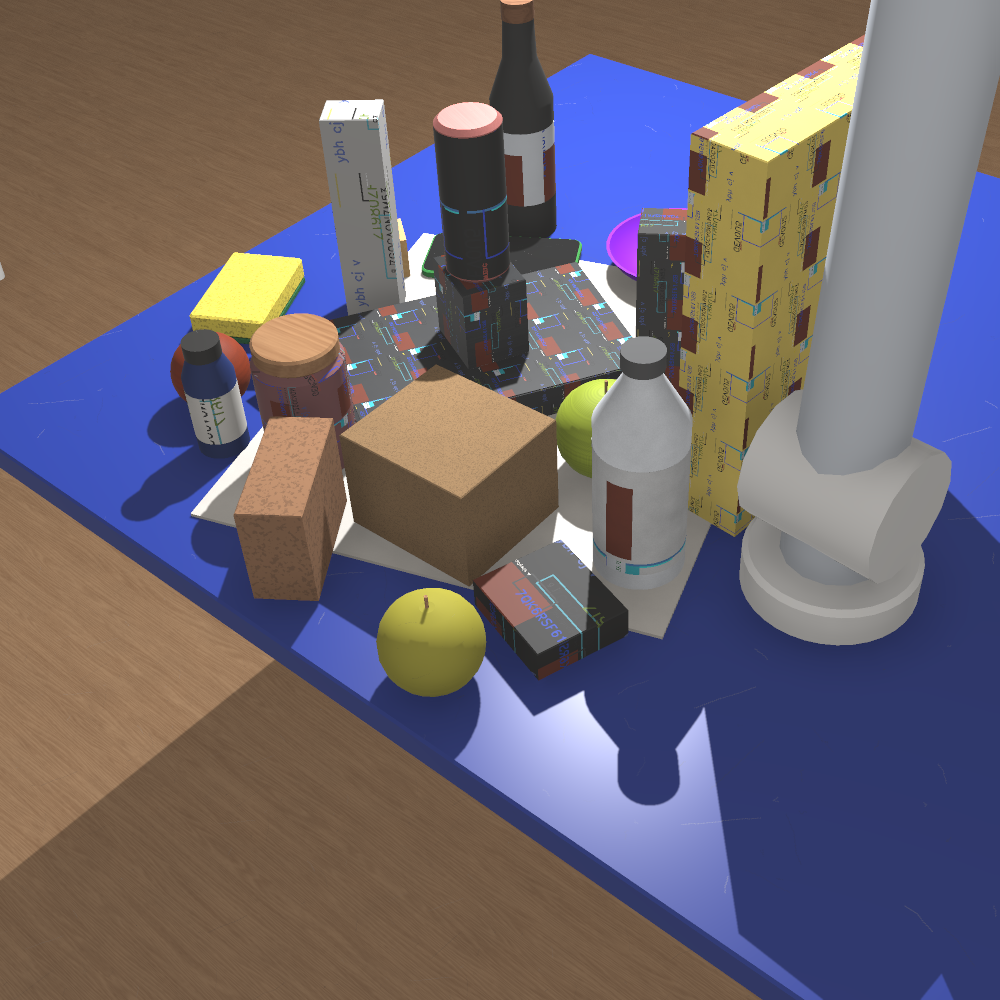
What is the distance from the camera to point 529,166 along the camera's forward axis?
1.279 meters

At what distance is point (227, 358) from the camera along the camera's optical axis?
107.3cm

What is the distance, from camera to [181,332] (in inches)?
49.15

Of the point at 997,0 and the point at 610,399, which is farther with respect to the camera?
the point at 610,399

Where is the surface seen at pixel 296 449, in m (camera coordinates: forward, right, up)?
(0.977, -0.147, 0.036)

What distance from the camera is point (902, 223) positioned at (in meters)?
0.747

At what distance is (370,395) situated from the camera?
111.1 cm

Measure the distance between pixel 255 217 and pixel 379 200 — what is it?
1.809 meters

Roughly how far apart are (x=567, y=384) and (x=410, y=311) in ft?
0.577

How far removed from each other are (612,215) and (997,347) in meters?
0.402

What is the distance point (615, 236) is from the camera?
4.209 feet

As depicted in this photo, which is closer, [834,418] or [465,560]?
[834,418]

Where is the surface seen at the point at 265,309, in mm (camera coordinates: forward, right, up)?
(1222, -212, 172)

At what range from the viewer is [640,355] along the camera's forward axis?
2.846ft

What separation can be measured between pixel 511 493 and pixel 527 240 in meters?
0.421

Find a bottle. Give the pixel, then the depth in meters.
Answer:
(213, 396), 1.064 meters

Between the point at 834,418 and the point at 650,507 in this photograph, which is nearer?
the point at 834,418

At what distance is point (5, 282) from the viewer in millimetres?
2746
